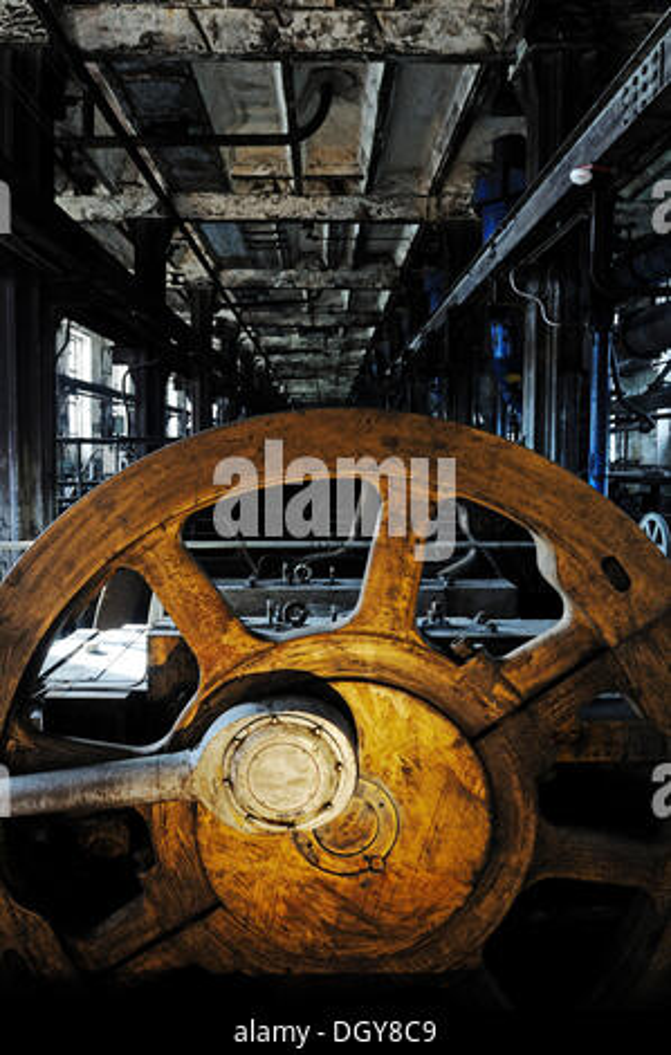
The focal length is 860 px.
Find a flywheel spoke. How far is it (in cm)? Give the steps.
Position in the image: (194, 607)
Opposite edges: (151, 537), (232, 667)
Size in pixels = sqrt((232 - 151)^2 + (667 - 537)^2) = 153 px
Physical size: about 56.9 cm
Distance = focal length * physical size / size in pixels = 860 * 56.9 / 153 = 319.8 cm
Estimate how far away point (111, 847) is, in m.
3.440
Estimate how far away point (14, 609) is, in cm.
311.3
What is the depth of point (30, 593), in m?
3.118
